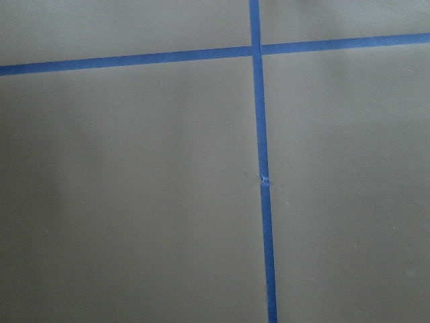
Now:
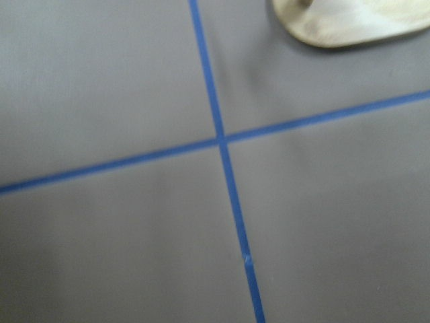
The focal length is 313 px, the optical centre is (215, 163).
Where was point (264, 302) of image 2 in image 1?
[274, 225]
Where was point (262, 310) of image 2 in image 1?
[271, 232]
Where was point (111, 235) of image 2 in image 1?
[126, 136]
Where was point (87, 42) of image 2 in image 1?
out of view
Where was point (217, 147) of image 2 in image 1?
[250, 56]
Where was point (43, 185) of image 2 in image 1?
[57, 71]
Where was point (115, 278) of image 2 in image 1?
[125, 180]
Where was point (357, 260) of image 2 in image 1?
[377, 197]
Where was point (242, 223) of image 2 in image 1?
[264, 143]
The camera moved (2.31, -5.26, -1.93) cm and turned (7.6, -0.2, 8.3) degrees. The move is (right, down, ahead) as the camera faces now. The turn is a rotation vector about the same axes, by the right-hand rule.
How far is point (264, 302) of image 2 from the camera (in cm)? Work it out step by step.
Match in image 1: (274, 225)
Lens distortion: small
Without the rotation = (274, 225) rotated by (-7.6, 0.2, -8.3) degrees = (289, 260)
Disparity in y = 260 - 302 = -42 px
Pixels from centre = 260 - 163 = 97 px
Depth = (focal length · move down - pixels from centre · move ahead) / disparity = (313 · (-5.26) - 97 · (-1.93)) / (-42) = (-1646.38 - (-187.21)) / (-42) = -1459.17 / (-42) = 34.7 cm
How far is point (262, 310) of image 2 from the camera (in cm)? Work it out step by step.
Match in image 1: (271, 232)
Lens distortion: small
Without the rotation = (271, 232) rotated by (-7.6, 0.2, -8.3) degrees = (287, 268)
Disparity in y = 268 - 310 = -42 px
Pixels from centre = 268 - 163 = 105 px
Depth = (focal length · move down - pixels from centre · move ahead) / disparity = (313 · (-5.26) - 105 · (-1.93)) / (-42) = (-1646.38 - (-202.65)) / (-42) = -1443.73 / (-42) = 34.4 cm
